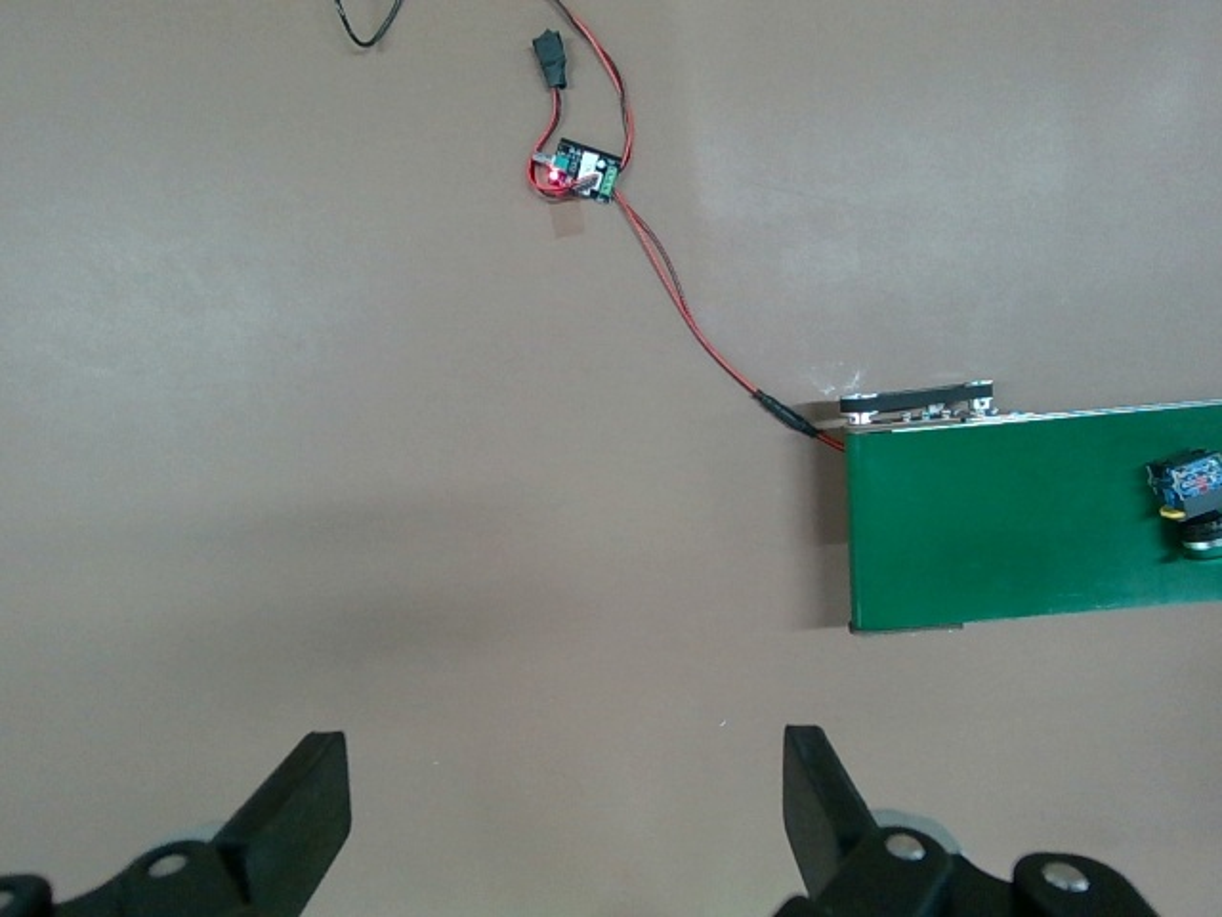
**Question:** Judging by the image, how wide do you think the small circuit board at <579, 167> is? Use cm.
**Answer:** approx. 3.5 cm

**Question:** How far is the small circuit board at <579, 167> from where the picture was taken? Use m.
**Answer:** approx. 0.555 m

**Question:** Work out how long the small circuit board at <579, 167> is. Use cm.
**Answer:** approx. 5.2 cm

